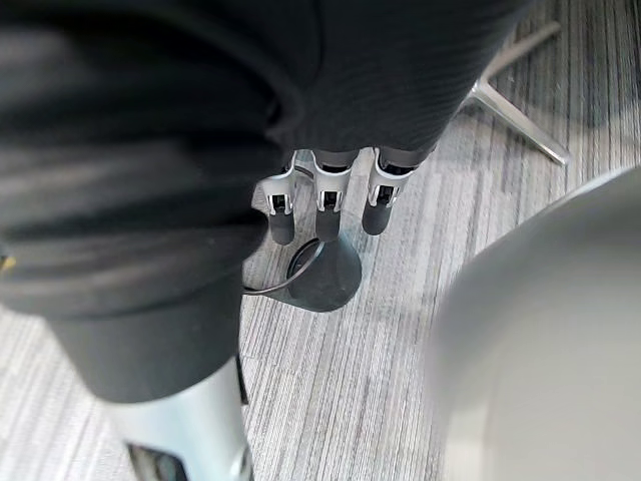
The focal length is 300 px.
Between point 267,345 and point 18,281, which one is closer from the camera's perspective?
point 18,281

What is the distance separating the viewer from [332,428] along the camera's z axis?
1.804 feet

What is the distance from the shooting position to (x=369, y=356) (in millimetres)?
566

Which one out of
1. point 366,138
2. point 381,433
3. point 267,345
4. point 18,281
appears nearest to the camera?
point 18,281

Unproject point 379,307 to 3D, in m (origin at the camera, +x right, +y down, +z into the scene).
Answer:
(0.129, 0.105, 0.590)

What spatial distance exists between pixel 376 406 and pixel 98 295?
0.573 meters

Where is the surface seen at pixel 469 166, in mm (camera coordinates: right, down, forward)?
(316, -175, 610)

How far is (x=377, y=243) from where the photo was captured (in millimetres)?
637

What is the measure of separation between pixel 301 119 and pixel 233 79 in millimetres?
23

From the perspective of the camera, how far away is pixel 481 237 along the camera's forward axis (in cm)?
55.8

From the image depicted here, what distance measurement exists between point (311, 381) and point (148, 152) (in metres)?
0.612

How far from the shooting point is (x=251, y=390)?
0.639 m

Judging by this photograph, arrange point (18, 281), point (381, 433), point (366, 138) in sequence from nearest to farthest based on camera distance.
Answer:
point (18, 281) < point (366, 138) < point (381, 433)

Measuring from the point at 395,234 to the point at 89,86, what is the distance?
2.042 ft

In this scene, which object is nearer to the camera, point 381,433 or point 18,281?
point 18,281

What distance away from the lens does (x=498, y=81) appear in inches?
25.07

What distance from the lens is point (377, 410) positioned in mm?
531

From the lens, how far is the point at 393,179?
132mm

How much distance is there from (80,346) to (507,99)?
79.0cm

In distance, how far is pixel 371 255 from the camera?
2.080ft

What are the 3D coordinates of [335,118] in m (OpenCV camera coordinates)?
(0.005, -0.031, 0.069)

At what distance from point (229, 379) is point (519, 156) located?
69.2 cm
